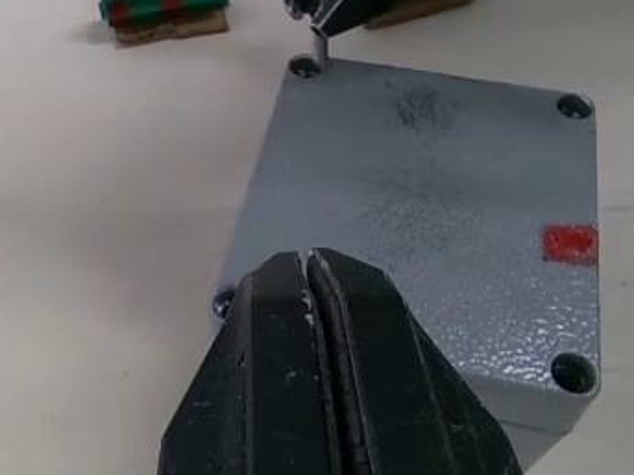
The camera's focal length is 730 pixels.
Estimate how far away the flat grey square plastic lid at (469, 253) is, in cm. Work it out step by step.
True span: about 6.6 cm
Edges: (250, 181), (598, 296)
Span in pixels = sqrt((598 - 250)^2 + (296 - 181)^2) = 367 px
Distance from the camera = focal length * true span / span in pixels = 730 * 6.6 / 367 = 13.1 cm
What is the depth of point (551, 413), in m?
0.119
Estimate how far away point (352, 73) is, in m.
0.155
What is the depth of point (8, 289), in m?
0.199
